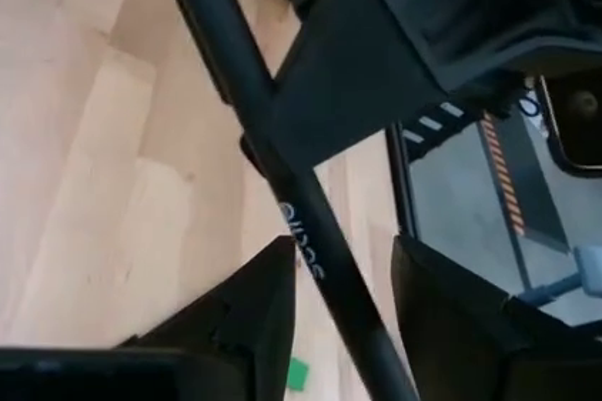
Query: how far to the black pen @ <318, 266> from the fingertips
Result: 0.6 cm
